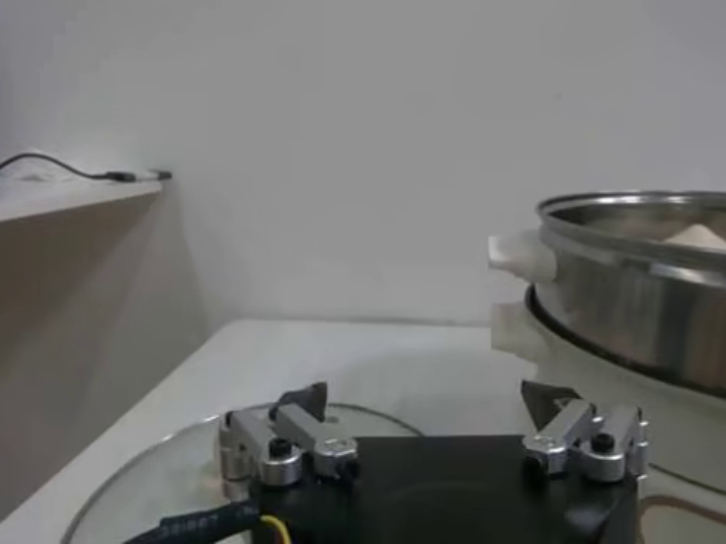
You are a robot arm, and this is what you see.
### Estimate depth: the point at x=451, y=306.
0.72 m

### Estimate depth: the point at x=673, y=111.
0.59 m

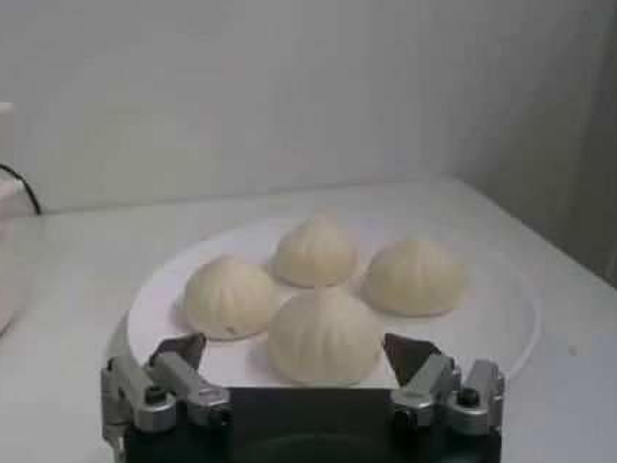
### Estimate depth: the point at x=91, y=427.
0.29 m

### Estimate depth: the point at x=77, y=201.
0.69 m

